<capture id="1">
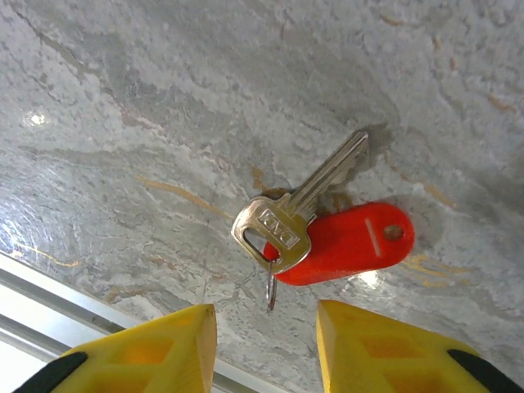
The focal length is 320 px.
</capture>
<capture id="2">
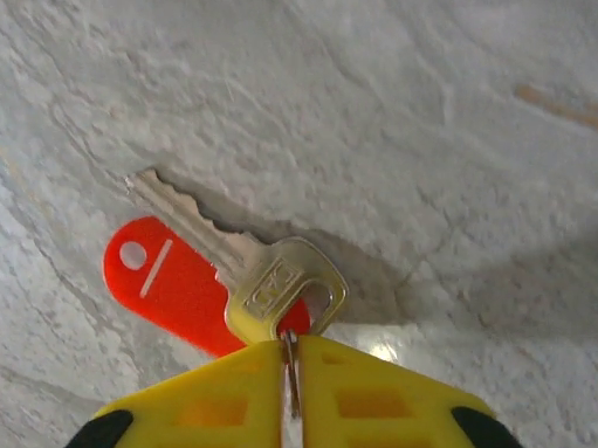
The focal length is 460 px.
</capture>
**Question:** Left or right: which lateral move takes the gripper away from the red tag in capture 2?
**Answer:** Right

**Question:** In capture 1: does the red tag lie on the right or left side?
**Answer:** Right

